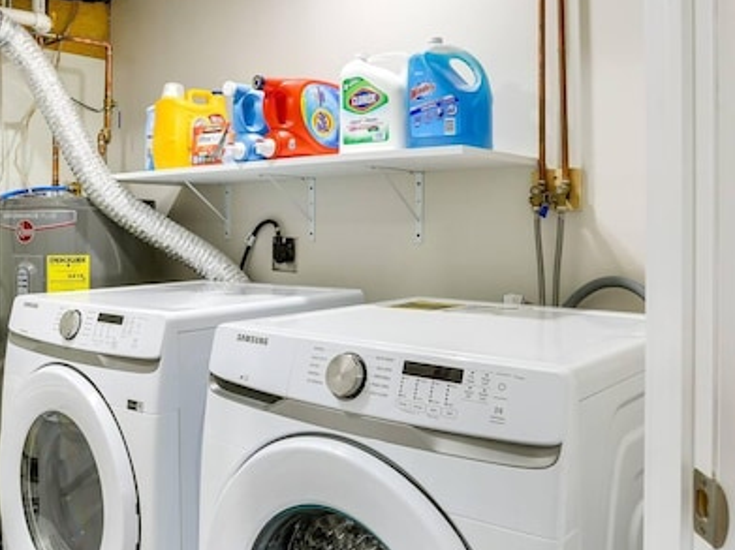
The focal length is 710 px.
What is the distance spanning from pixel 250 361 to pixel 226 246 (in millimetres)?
1472

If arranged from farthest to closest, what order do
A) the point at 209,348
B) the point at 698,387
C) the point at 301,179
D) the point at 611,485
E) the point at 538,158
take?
1. the point at 301,179
2. the point at 538,158
3. the point at 209,348
4. the point at 611,485
5. the point at 698,387

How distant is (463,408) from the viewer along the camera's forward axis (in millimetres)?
1068

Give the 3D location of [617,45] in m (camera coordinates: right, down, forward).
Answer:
(0.60, -0.56, 1.85)

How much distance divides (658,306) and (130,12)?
116 inches

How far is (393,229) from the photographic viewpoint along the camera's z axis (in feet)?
7.46

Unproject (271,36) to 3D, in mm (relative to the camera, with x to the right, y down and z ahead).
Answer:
(-346, -848, 2556)

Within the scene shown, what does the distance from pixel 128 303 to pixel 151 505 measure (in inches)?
22.3

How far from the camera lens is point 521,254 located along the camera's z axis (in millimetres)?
2035

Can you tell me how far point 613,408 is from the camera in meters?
1.14

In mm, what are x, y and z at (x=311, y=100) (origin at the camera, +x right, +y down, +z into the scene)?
(-170, -511, 2110)

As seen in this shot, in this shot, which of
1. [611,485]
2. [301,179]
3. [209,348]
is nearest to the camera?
[611,485]

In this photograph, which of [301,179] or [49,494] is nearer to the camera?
[49,494]

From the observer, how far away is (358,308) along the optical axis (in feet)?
5.76

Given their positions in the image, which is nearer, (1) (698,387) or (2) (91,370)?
(1) (698,387)

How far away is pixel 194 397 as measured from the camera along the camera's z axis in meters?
1.58

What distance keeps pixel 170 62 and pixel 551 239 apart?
178 centimetres

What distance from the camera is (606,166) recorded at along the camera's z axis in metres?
1.88

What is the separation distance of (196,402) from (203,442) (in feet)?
0.65

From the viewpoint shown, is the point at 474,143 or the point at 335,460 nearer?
the point at 335,460

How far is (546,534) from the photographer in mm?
975

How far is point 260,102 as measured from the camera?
7.16ft

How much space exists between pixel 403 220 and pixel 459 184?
21cm
